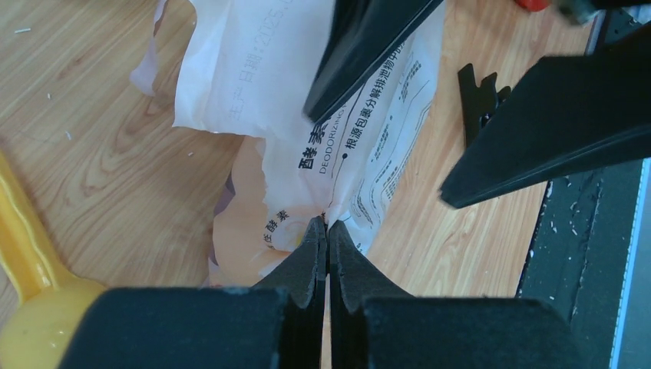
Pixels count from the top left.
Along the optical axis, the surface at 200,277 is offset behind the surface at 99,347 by 22.4 centimeters.
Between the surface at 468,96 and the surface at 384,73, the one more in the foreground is the surface at 384,73.
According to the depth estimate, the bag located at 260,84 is 16.8 centimeters from the camera.
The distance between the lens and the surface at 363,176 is 14.8 centimeters.
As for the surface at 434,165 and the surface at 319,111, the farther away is the surface at 434,165.
